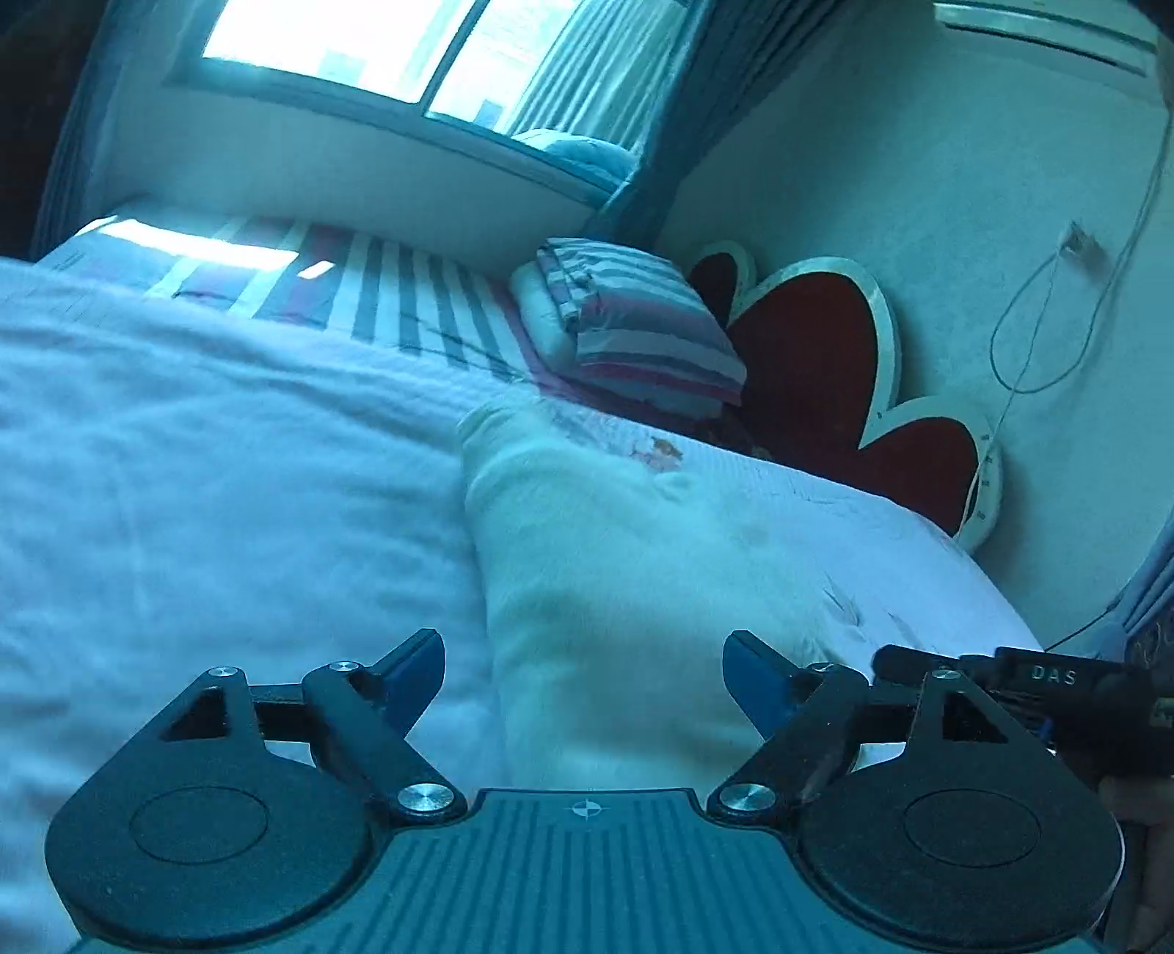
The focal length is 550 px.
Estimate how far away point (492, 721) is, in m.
0.185
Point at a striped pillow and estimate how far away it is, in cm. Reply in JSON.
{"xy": [650, 343], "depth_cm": 127.1}
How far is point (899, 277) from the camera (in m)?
1.256
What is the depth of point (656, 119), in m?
1.473
